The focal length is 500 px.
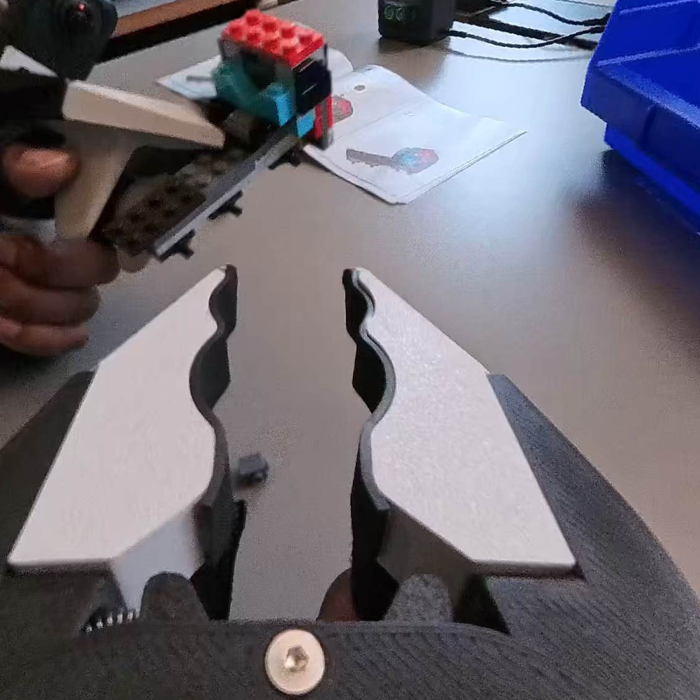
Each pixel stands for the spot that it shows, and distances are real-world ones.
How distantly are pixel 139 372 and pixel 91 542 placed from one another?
3.5 centimetres

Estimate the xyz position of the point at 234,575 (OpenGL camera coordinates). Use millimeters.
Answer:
(-42, -79, -177)

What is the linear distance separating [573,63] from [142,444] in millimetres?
520

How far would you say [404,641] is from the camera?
55 millimetres

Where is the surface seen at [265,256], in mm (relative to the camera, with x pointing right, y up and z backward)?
(-53, 58, -299)

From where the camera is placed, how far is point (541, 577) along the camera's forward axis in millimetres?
68

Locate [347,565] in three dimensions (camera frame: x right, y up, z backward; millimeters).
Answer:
(-2, -75, -179)

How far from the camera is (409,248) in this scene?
29.4 cm

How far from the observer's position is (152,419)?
0.081 meters

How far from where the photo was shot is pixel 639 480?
0.195 m

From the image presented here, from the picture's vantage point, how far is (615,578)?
69 millimetres

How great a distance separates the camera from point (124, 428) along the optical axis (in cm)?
7.9

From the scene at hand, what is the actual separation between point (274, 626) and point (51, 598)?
27mm

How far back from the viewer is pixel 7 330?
20.5 centimetres

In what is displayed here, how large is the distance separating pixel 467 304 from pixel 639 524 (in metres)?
0.191

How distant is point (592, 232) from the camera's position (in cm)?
29.1
